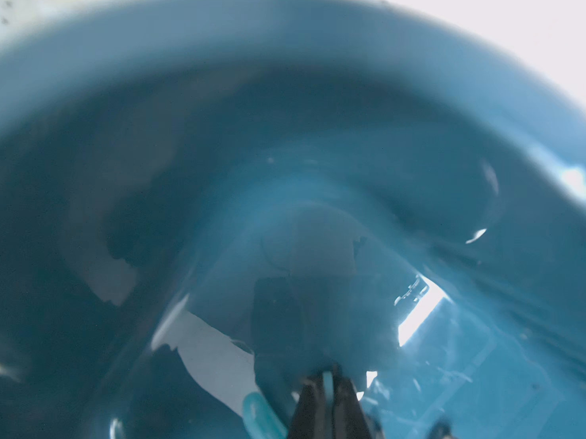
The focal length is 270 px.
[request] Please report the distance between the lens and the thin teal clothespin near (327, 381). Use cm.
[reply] 8.9 cm.
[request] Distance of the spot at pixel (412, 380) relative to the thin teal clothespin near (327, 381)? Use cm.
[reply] 3.1 cm.
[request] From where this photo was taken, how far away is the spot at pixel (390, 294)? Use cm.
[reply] 8.6 cm.
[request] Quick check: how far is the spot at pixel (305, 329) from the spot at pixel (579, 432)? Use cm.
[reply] 11.0 cm.
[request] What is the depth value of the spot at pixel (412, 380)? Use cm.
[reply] 8.9 cm.
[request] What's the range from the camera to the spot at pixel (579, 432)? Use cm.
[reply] 8.6 cm.
